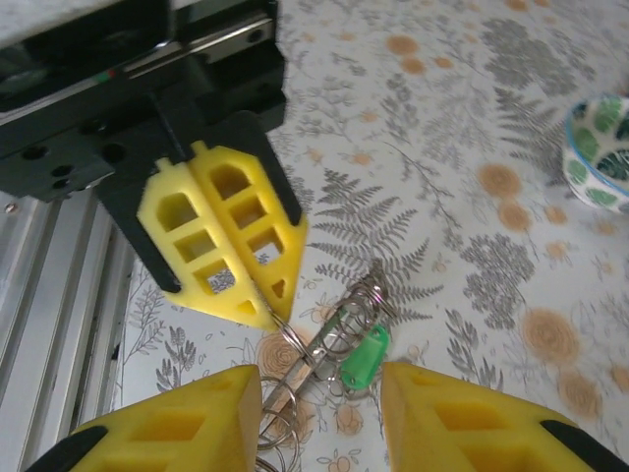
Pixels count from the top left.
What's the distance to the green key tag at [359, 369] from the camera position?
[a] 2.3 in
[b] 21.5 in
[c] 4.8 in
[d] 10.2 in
[d]
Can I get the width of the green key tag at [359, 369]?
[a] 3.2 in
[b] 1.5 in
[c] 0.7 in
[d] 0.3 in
[c]
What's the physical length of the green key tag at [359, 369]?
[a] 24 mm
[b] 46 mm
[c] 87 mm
[b]
